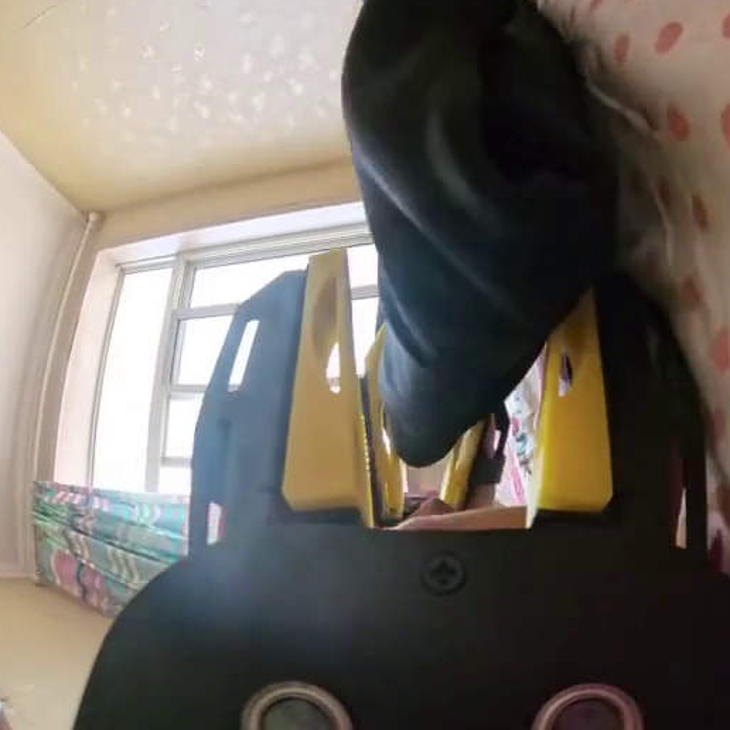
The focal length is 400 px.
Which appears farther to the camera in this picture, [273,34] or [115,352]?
[115,352]

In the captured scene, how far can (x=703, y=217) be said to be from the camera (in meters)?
0.052

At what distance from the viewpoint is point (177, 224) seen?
78.61 inches

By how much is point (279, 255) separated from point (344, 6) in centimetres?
125.5

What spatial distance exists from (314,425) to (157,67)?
188.4cm

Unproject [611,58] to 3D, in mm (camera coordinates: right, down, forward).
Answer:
(61, -76, 66)

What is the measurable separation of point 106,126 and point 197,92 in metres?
0.578

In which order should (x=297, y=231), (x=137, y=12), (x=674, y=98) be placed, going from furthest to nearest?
(x=297, y=231)
(x=137, y=12)
(x=674, y=98)

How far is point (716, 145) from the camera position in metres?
0.042

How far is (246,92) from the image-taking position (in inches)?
55.50

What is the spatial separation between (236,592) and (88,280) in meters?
2.616

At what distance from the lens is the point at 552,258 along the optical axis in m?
0.067

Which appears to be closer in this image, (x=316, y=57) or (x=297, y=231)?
(x=316, y=57)

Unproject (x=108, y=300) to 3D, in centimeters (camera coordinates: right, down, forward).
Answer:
(-160.8, -30.7, 222.3)

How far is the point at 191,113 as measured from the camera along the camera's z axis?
150.4 centimetres

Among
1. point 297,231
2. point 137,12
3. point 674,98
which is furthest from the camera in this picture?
point 297,231

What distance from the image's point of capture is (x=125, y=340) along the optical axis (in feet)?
7.182

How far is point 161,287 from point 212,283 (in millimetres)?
371

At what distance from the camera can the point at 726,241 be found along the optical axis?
0.155 ft

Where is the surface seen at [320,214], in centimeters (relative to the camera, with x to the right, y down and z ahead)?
(-23.3, -71.1, 182.5)

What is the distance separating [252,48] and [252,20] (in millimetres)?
127

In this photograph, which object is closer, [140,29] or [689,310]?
[689,310]

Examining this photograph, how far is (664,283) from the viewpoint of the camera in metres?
0.073
